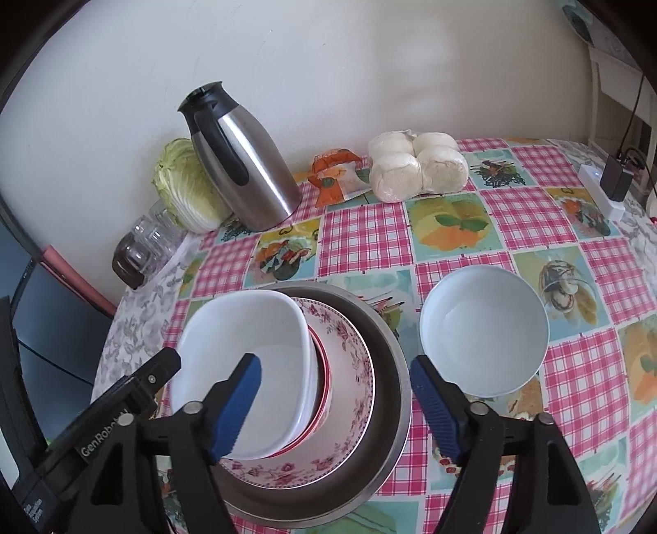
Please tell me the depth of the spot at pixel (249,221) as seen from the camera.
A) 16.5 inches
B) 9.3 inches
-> A)
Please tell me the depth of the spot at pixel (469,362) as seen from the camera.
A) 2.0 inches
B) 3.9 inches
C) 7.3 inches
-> C)
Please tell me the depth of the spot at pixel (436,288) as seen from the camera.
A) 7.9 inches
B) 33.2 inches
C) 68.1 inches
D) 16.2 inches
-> A)
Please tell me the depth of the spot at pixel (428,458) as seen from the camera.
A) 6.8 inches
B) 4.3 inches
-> A)
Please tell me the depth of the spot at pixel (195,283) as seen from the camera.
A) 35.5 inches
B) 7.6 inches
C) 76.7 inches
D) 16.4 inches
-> D)
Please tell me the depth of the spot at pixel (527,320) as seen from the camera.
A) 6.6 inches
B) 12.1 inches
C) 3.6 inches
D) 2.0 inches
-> A)
